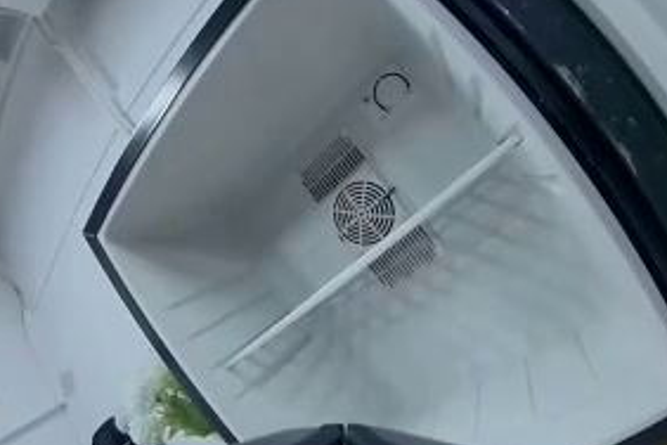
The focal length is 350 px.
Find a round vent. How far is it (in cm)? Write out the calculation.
Pixel: (363, 209)
Edge pixels: (334, 213), (393, 213)
Apparent span = 393 − 334 = 59 px
True span ≈ 7.5 cm
Distance from the camera = focal length × true span ÷ apparent span = 350 × 7.5 ÷ 59 = 44.5 cm
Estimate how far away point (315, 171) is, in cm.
45.0
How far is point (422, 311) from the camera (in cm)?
44.4
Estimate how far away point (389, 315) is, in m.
0.461
